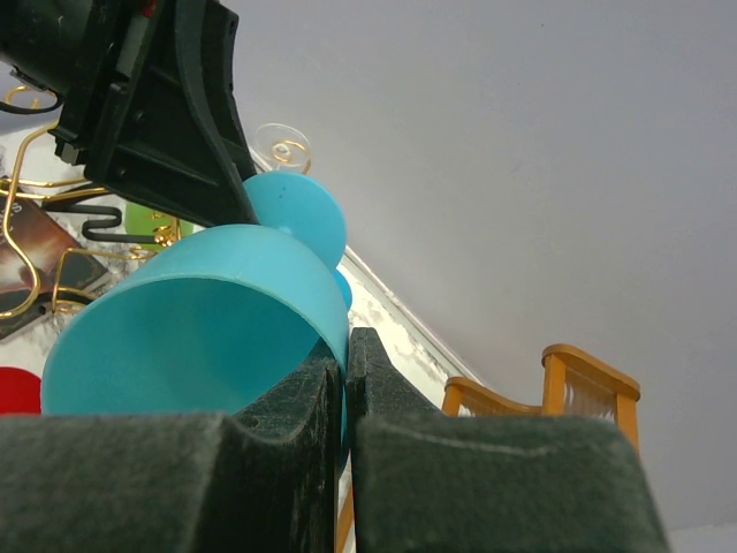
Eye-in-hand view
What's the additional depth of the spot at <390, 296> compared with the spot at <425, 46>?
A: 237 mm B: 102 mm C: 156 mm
A: 237 mm
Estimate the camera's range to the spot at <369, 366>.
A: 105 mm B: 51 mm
A: 105 mm
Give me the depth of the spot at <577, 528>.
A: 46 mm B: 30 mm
B: 30 mm
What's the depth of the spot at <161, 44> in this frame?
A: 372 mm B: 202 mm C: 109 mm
B: 202 mm
